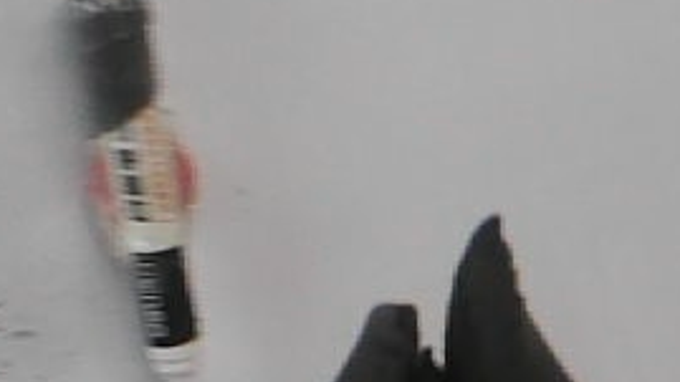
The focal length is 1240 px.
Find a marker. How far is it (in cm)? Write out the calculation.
Pixel: (140, 175)
Edges: (95, 199), (196, 188)
Apparent size = √((196 - 95)² + (199 - 188)²) = 102 px
Actual size ≈ 2.8 cm
Depth = focal length × actual size / apparent size = 1240 × 2.8 / 102 = 34.0 cm
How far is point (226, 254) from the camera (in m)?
0.370
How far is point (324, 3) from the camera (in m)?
0.366
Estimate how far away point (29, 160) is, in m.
0.352
